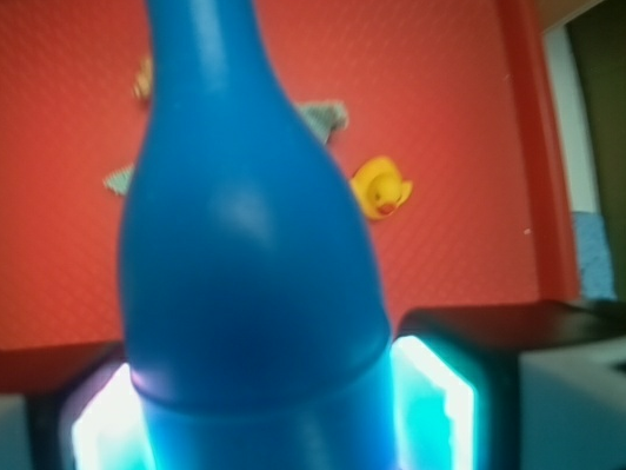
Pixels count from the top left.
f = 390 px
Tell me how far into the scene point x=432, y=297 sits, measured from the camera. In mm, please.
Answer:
243 mm.
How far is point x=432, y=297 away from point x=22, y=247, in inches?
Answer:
9.5 in.
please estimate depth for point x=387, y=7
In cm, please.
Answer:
23.4 cm.
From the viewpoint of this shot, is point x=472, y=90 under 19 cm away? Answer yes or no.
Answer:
No.
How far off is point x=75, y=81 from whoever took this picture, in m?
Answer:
0.201 m.
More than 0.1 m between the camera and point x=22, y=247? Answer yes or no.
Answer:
Yes.
